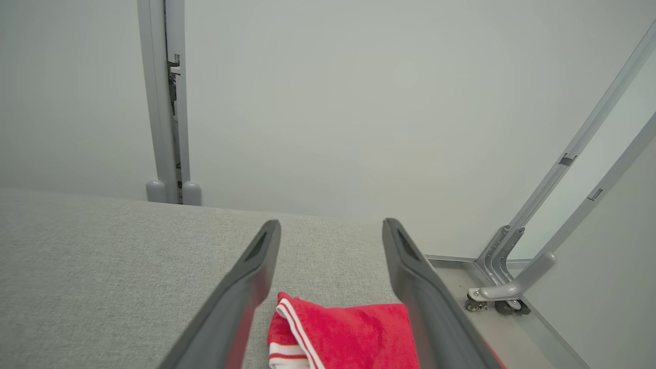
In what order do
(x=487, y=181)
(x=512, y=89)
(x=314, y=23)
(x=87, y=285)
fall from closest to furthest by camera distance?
(x=87, y=285)
(x=314, y=23)
(x=512, y=89)
(x=487, y=181)

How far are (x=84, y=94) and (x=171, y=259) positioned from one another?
0.45m

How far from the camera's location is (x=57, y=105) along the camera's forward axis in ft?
1.47

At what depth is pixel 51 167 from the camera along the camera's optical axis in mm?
503

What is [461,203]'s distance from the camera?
72.0 cm

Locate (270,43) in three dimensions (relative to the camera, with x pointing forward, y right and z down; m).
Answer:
(0.462, -0.104, -0.292)

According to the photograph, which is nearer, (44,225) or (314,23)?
(44,225)

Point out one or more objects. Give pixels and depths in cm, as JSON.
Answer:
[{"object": "metal post", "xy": [164, 103], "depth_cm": 48.9}]

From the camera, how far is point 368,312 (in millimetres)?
202

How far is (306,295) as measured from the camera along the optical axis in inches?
9.33

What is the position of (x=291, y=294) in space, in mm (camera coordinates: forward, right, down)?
(233, -33, 84)

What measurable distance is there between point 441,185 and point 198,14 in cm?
64.2

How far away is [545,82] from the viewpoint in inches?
21.46

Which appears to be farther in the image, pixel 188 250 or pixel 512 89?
pixel 512 89

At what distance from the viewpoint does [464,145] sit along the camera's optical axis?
0.62 metres

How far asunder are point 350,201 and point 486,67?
417mm

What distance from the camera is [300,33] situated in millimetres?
457

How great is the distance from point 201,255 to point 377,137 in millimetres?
465
